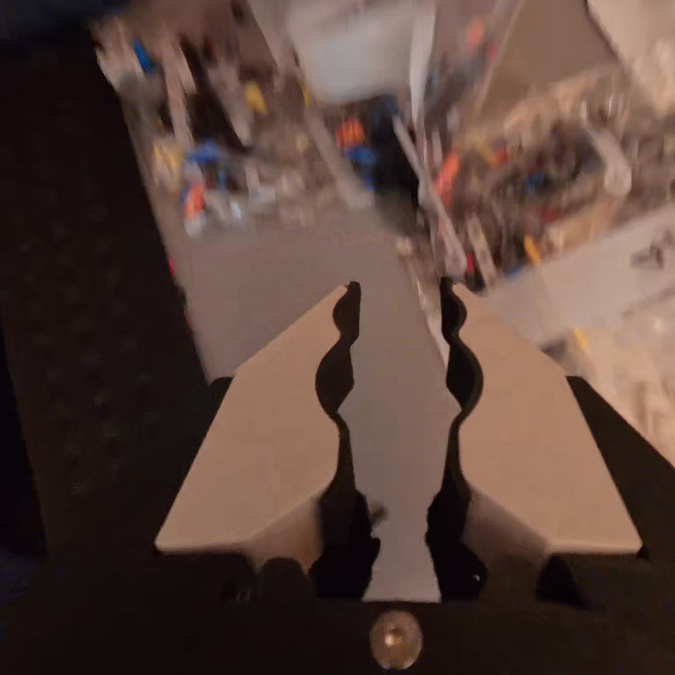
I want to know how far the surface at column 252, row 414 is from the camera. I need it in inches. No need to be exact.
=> The camera is 3 in from the surface at column 252, row 414.
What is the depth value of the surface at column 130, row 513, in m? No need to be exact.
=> Close to 0.07 m.
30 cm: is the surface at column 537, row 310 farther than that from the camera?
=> No.
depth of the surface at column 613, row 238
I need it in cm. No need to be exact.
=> The camera is 22 cm from the surface at column 613, row 238.
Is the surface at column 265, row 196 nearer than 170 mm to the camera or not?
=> No.
